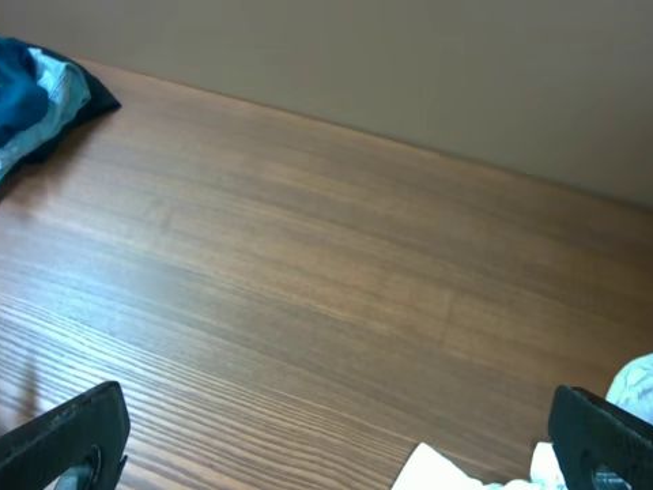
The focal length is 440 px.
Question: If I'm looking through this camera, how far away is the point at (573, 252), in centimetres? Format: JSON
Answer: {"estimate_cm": 68.4}

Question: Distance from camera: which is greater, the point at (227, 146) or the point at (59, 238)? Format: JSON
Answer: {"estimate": "point at (227, 146)"}

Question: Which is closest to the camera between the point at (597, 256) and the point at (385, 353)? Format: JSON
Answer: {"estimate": "point at (385, 353)"}

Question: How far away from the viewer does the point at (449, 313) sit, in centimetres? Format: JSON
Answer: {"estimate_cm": 61.1}

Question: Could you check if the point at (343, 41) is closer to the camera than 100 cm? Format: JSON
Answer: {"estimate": true}

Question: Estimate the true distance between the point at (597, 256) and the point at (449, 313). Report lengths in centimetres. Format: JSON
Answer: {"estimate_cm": 28.1}

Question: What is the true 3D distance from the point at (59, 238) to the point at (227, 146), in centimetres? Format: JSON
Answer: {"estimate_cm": 30.1}

